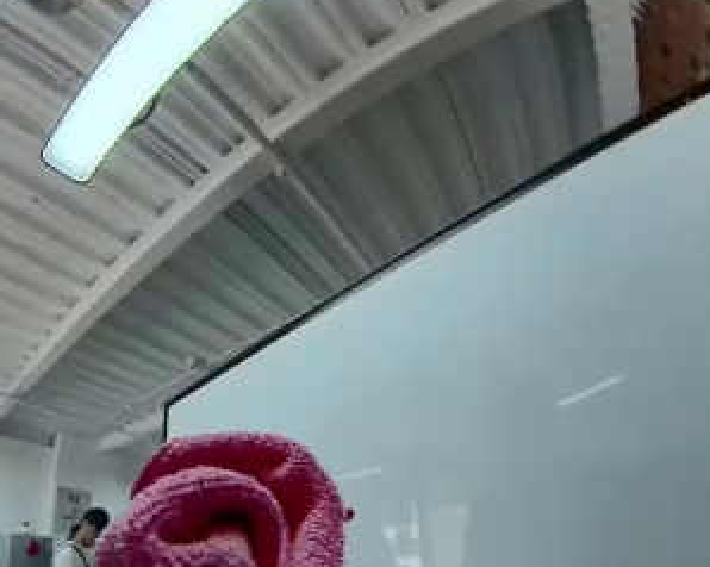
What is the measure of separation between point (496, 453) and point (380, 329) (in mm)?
232

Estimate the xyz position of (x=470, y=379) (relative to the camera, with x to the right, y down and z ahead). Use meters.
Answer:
(0.141, 0.108, 0.436)

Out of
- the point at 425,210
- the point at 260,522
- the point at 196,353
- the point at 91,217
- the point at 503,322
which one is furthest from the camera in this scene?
the point at 196,353

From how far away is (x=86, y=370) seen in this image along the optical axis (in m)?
2.363

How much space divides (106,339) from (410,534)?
255.9 cm

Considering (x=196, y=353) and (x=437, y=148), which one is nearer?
(x=437, y=148)

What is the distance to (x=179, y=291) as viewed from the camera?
80.91 inches

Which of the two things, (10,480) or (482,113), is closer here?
(482,113)

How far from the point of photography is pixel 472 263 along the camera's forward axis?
50.4 centimetres

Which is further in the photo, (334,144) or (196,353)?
(196,353)

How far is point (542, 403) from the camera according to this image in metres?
0.382

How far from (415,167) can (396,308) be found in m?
1.451

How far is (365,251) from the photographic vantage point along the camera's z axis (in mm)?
2187

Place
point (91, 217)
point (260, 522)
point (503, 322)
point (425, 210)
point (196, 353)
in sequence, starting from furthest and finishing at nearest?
point (196, 353) > point (425, 210) > point (91, 217) > point (503, 322) > point (260, 522)

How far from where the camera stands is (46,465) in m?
2.716

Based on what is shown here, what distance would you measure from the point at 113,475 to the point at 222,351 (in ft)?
8.551

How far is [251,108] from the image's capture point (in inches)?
56.74

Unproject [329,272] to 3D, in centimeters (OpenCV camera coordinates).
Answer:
(-14.8, -6.7, 226.1)

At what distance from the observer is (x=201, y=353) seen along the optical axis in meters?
2.584

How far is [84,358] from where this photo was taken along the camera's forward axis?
2.251 m

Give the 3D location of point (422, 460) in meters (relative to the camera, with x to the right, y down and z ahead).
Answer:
(0.092, 0.207, 0.415)

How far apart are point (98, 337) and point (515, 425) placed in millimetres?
2621

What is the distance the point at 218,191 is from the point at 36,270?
1.223m
